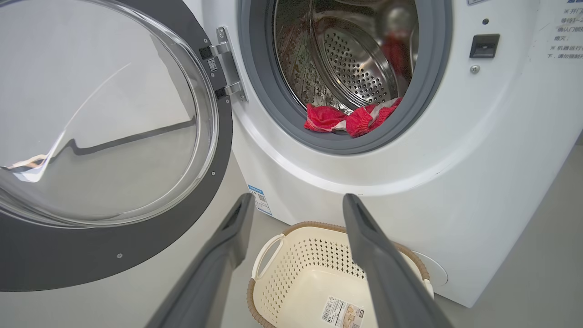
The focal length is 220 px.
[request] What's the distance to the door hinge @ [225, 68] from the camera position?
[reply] 44.3 cm
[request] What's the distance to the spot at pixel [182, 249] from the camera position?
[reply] 72.0 cm
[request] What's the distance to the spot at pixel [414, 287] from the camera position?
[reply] 6.0 cm
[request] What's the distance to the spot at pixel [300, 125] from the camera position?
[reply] 47.3 cm
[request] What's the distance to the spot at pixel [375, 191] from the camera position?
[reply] 40.2 cm
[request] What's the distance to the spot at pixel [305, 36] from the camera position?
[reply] 67.6 cm
